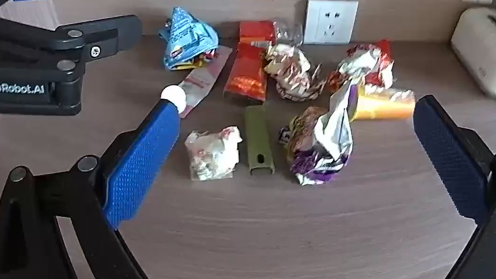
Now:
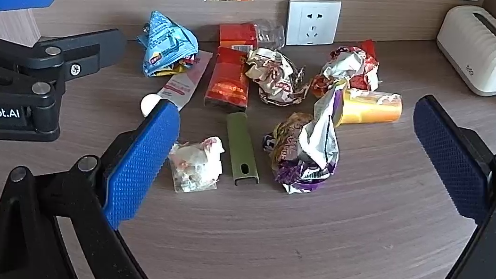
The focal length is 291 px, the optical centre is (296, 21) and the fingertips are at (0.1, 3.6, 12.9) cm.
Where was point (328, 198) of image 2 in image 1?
[340, 190]
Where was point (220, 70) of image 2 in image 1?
[240, 65]
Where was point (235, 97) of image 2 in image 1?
[254, 91]
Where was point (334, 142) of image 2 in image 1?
[348, 134]
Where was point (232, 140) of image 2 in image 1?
[249, 132]
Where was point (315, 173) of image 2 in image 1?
[328, 164]
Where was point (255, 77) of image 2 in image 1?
[273, 72]
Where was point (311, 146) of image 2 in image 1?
[325, 137]
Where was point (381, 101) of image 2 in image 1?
[395, 98]
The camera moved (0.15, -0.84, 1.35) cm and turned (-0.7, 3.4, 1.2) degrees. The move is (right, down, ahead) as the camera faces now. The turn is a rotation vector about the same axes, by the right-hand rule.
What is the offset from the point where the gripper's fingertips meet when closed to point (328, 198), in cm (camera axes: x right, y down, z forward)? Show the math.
Match in image 1: (340, 190)
Lens distortion: too large to triangulate
Depth by eye ≈ 26.8 cm
Right of the camera ≈ 3.5 cm
Down from the camera ≈ 18.8 cm
From the fingertips = (right, down, depth) − fingertips = (3.5, 18.8, 26.8) − (0.1, 3.6, 12.9) = (3.4, 15.2, 13.9) cm
Between the fingers? no
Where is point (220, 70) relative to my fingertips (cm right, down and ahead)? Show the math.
Match in image 1: (240, 65)
Lens distortion: small
Corrected for the turn = (240, 65) rotated by (0.7, -3.4, -1.2) degrees = (223, 63)
Shift in y = 63 − 70 = -7 px, too small to triangulate
Depth by eye ≈ 36.8 cm
Right of the camera ≈ -9.8 cm
Down from the camera ≈ 6.4 cm
From the fingertips = (right, down, depth) − fingertips = (-9.8, 6.4, 36.8) − (0.1, 3.6, 12.9) = (-9.9, 2.8, 23.9) cm
Between the fingers? no
